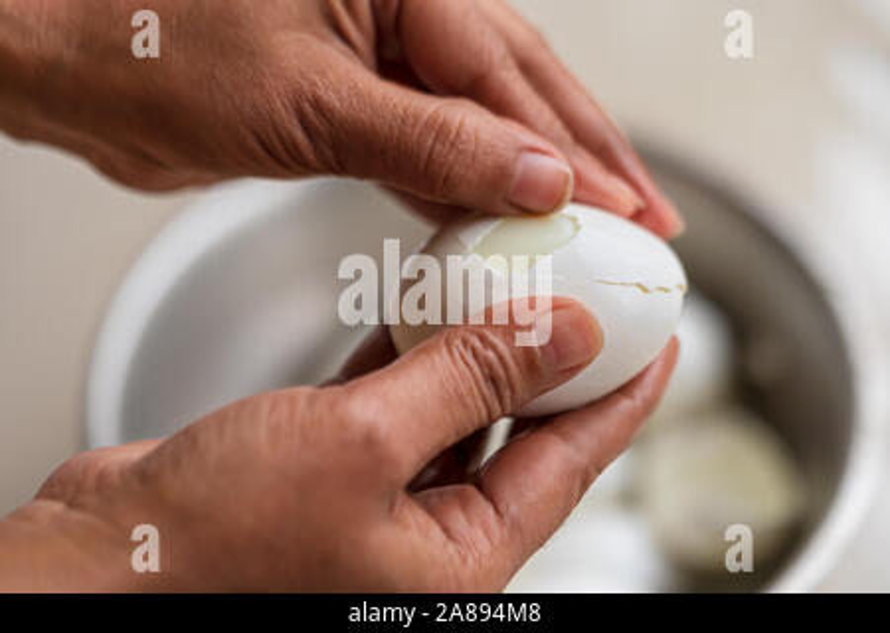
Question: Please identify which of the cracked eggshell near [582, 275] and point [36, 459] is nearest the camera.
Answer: the cracked eggshell near [582, 275]

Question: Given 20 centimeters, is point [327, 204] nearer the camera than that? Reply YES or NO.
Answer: NO

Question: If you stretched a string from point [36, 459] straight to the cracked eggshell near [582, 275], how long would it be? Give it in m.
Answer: It comes to 0.158 meters.

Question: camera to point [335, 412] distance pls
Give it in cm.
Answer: 24.1 centimeters from the camera.

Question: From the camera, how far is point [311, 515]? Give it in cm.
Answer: Maybe 24.0 centimeters.

